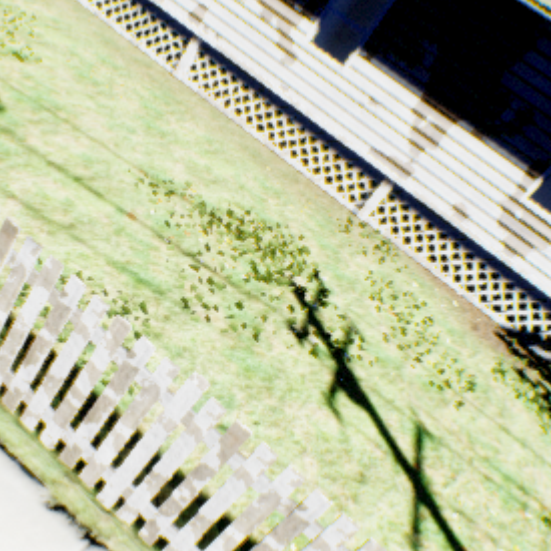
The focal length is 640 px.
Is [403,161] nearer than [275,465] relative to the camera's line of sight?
No

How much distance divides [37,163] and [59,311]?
13.7 ft

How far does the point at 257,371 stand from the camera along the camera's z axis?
684cm

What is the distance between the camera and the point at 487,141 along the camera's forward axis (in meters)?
12.6

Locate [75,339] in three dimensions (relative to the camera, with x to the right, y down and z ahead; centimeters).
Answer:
(-129, 42, 394)

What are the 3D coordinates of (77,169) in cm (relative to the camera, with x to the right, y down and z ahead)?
(-257, -136, 799)

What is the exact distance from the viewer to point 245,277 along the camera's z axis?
27.3 feet

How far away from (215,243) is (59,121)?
285 cm

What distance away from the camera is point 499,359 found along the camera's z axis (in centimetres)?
1183

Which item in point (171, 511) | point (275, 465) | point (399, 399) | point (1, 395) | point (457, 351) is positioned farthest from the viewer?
point (457, 351)

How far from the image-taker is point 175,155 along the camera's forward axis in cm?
1045

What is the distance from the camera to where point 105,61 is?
40.2ft

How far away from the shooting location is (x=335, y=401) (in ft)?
24.1

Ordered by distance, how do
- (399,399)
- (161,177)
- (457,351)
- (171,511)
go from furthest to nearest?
1. (457,351)
2. (161,177)
3. (399,399)
4. (171,511)

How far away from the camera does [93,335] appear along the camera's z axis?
392 cm

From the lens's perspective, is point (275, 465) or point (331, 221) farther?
point (331, 221)

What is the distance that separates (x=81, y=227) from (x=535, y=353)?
9800mm

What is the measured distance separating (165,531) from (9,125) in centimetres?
583

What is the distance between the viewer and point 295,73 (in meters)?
13.3

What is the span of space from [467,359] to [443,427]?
2.69m

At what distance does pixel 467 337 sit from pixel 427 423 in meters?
3.85

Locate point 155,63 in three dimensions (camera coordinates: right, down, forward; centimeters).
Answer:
(-275, -468, 1422)

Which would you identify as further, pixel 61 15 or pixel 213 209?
pixel 61 15
